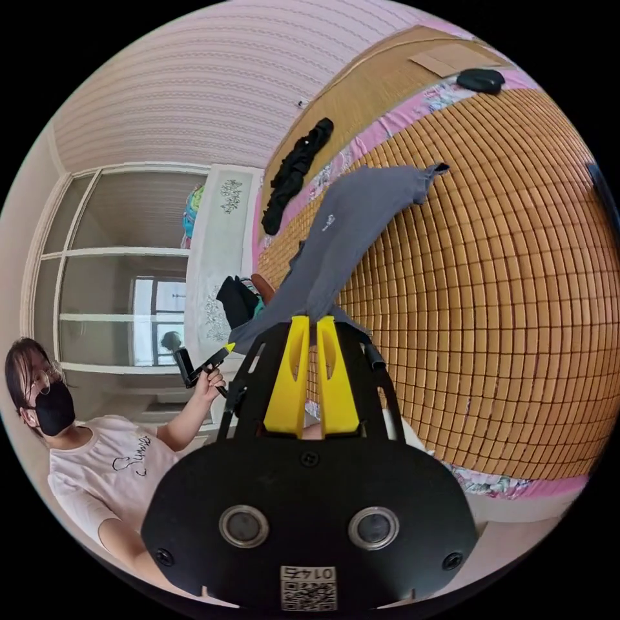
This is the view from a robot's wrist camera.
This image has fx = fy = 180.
> What depth would a depth sensor at the camera report for the surface at column 369, row 385? [millimetres]
71 mm
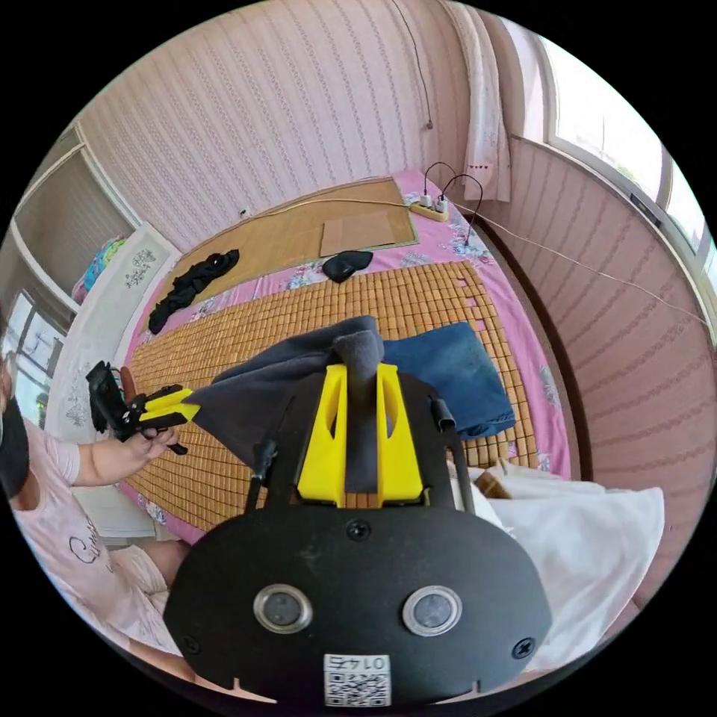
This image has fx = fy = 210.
> What depth would a depth sensor at the camera report for the surface at column 406, row 440? [millimetres]
73 mm
